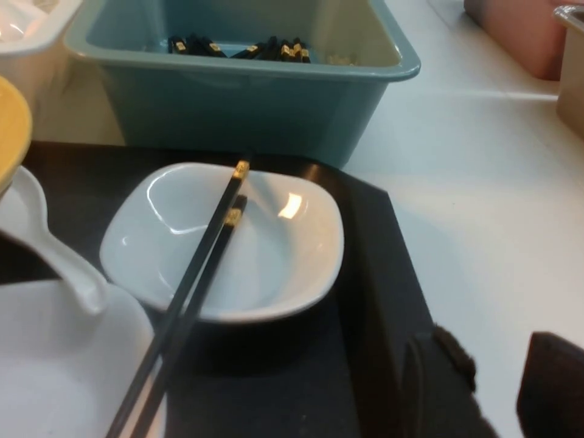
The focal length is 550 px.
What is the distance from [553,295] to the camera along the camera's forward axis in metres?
0.329

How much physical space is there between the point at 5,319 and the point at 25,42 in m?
0.175

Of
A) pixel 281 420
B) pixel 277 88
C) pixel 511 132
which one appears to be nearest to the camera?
pixel 281 420

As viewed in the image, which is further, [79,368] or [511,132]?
[511,132]

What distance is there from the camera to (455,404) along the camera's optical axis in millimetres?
86

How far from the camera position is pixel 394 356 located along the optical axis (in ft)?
0.787

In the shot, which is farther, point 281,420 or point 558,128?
point 558,128

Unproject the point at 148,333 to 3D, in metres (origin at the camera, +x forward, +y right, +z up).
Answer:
(0.253, -0.066, -0.053)

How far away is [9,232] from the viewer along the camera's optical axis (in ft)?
1.023

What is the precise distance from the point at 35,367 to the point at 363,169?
0.879ft

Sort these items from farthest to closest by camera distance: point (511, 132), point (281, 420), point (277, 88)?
point (511, 132) → point (277, 88) → point (281, 420)

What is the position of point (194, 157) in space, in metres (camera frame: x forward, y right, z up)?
(0.400, -0.071, 0.045)

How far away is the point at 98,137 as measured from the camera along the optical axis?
433 millimetres

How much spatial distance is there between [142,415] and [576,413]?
7.33 inches

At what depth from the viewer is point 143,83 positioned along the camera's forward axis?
351mm

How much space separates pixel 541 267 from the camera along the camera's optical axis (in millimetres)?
349

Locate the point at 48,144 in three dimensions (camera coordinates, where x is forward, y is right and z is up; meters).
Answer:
(0.397, -0.175, 0.054)

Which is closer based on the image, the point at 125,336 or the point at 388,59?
the point at 125,336

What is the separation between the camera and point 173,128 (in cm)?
38.8

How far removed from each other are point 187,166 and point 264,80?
0.241 feet

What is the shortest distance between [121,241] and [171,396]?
8.5 cm

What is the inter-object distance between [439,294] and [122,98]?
23.6 centimetres

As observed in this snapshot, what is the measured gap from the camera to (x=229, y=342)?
276 millimetres
